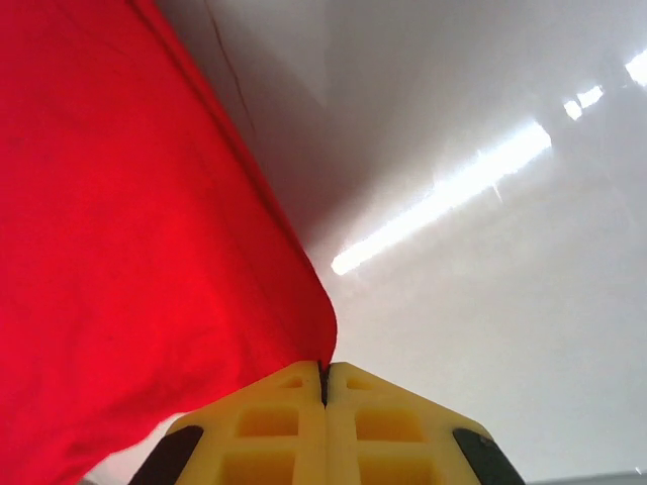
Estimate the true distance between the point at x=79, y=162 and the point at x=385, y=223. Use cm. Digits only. 9.8
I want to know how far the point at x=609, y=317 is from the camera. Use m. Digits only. 0.123
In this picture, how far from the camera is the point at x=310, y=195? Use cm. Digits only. 11.6
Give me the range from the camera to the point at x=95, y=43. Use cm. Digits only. 10.0
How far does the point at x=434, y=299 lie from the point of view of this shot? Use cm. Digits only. 13.2
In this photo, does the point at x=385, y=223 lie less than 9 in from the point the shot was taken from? yes
